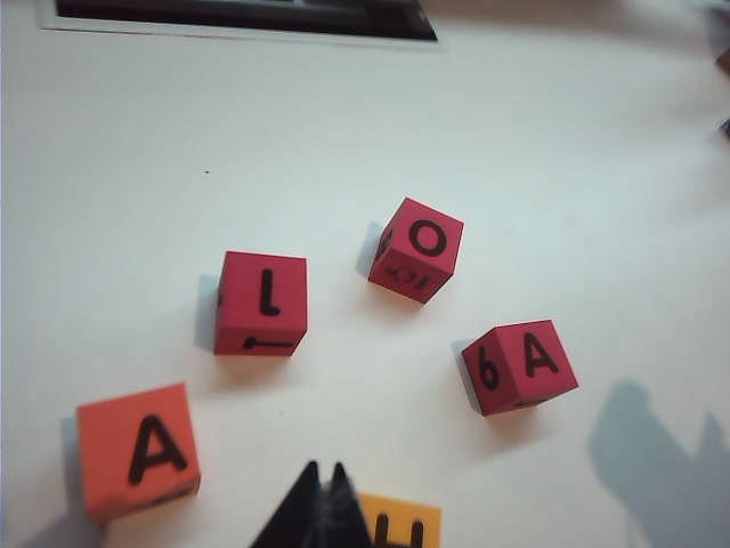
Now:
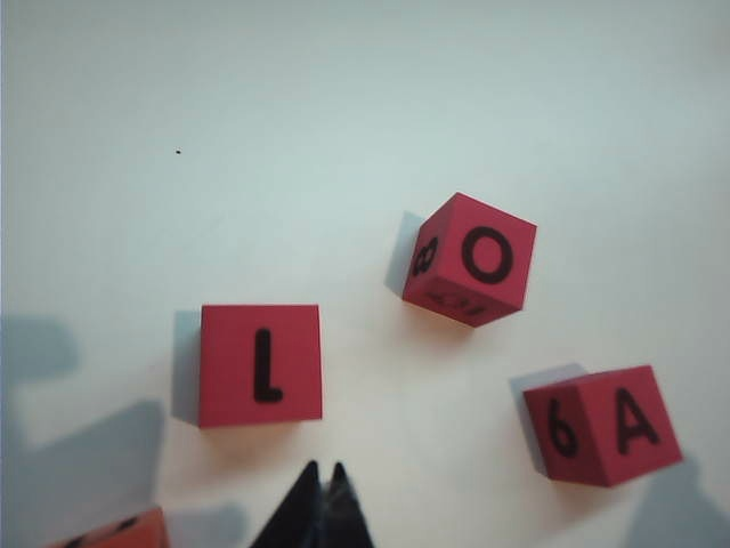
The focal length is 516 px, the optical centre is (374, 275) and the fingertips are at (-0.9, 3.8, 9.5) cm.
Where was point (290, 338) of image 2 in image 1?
[286, 277]
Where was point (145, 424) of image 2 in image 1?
[172, 348]
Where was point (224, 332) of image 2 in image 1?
[240, 268]
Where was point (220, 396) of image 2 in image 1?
[235, 308]
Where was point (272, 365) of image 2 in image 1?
[273, 292]
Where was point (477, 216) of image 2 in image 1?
[420, 213]
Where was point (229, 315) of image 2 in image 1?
[244, 258]
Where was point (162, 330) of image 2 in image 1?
[189, 286]
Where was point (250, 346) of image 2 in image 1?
[258, 279]
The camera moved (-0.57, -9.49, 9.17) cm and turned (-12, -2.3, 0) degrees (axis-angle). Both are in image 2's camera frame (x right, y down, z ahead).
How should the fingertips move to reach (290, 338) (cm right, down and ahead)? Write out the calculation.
Same point in image 1: (286, 277)
Lens distortion: small
Corrected for the turn = (286, 277) rotated by (12, 2.3, 0) degrees = (306, 168)
Shift in y = 168 − 338 = -170 px
Pixels from centre = 168 − 275 = -107 px
Depth = (focal length × move down − pixels from centre × move ahead) / shift = (516 × (-9.49) − (-107) × 9.17) / (-170) = (-4896.84 − (-981.19)) / (-170) = -3915.65 / (-170) = 23.0 cm
Right of the camera = (x − centre x) × depth / focal length = (290 − 374) × 23.0 / 516 = -3.7 cm
Down from the camera = (y − centre y) × depth / focal length = (338 − 275) × 23.0 / 516 = 2.8 cm
From the fingertips = (right, down, depth) − fingertips = (-3.7, 2.8, 23.0) − (-0.9, 3.8, 9.5) = (-2.8, -1.0, 13.5) cm
If I closed now, would that point be between the fingertips? no
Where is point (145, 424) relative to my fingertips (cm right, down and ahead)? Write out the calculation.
Same point in image 1: (172, 348)
Lens distortion: small
Corrected for the turn = (172, 348) rotated by (12, 2.3, 0) degrees = (197, 239)
Shift in y = 239 − 424 = -185 px
Pixels from centre = 239 − 275 = -36 px
Depth = (focal length × move down − pixels from centre × move ahead) / shift = (516 × (-9.49) − (-36) × 9.17) / (-185) = (-4896.84 − (-330.12)) / (-185) = -4566.72 / (-185) = 24.7 cm
Right of the camera = (x − centre x) × depth / focal length = (145 − 374) × 24.7 / 516 = -11.0 cm
Down from the camera = (y − centre y) × depth / focal length = (424 − 275) × 24.7 / 516 = 7.1 cm
From the fingertips = (right, down, depth) − fingertips = (-11.0, 7.1, 24.7) − (-0.9, 3.8, 9.5) = (-10.1, 3.3, 15.2) cm
If I closed now, would that point be between the fingertips? no
